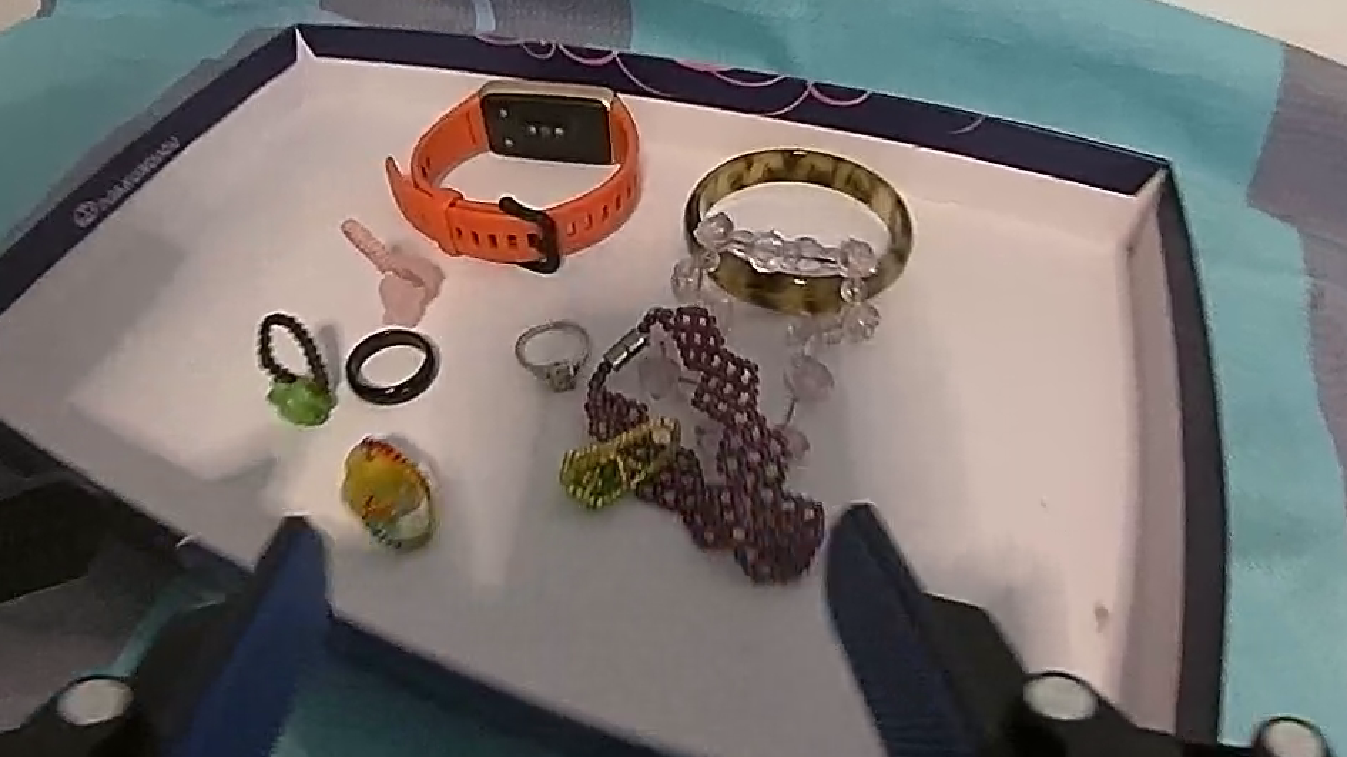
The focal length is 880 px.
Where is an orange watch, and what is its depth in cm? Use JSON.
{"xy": [548, 121], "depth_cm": 25.6}
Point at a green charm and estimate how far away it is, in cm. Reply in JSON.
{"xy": [294, 399], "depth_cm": 19.2}
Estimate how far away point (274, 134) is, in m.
0.294
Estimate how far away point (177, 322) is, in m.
0.228
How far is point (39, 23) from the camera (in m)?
0.455
